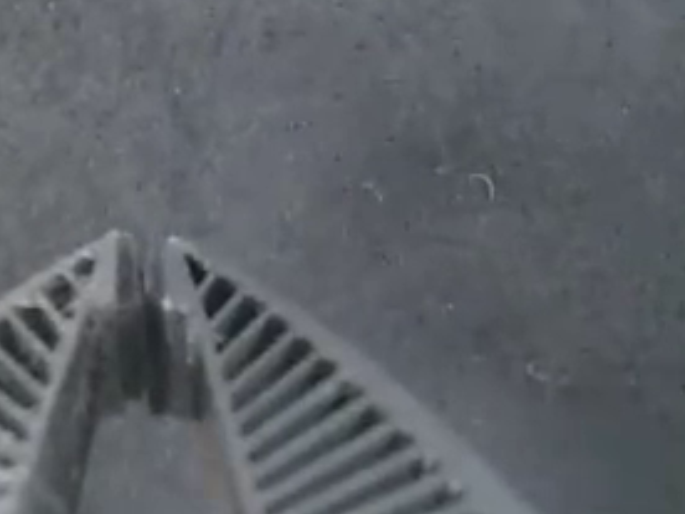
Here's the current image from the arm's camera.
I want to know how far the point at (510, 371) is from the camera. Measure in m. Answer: 0.183 m
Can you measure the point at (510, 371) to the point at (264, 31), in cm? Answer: 7.1 cm
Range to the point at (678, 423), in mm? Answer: 180 mm
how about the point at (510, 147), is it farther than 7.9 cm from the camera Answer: yes
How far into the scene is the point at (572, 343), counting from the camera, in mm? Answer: 183 mm
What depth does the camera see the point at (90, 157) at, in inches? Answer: 7.7 in
